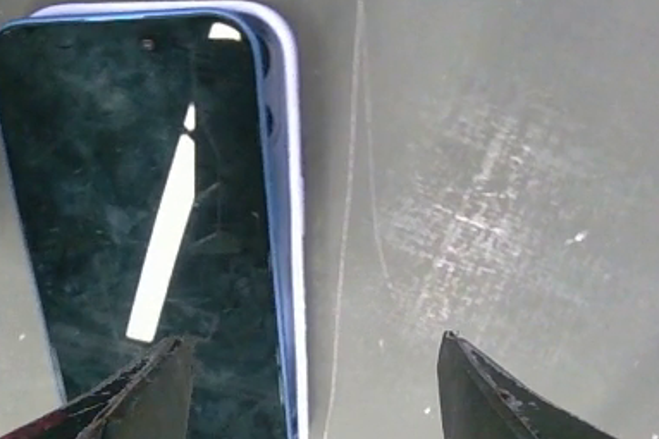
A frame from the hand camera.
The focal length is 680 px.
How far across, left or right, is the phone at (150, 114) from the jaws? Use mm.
Looks like 44 mm to the left.
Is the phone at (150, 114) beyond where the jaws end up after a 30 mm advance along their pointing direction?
Yep
